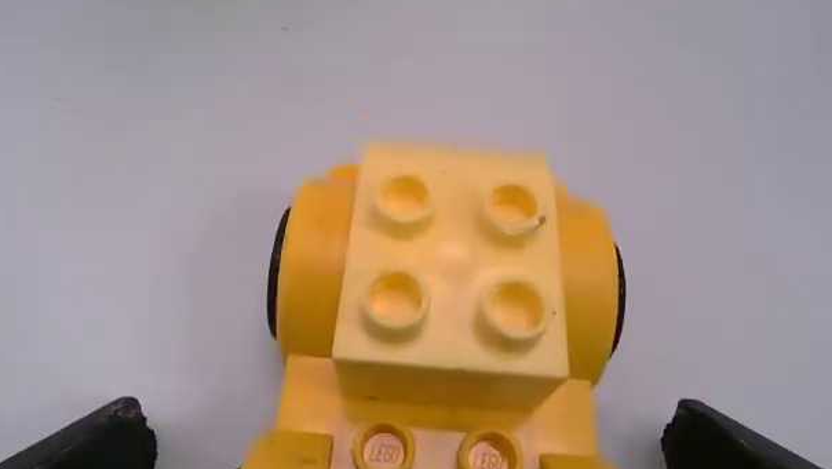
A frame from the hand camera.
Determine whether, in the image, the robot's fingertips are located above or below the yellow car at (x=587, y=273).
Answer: below
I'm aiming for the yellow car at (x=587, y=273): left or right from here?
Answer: right
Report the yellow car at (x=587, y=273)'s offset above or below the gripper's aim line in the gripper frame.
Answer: up by 1.1 inches
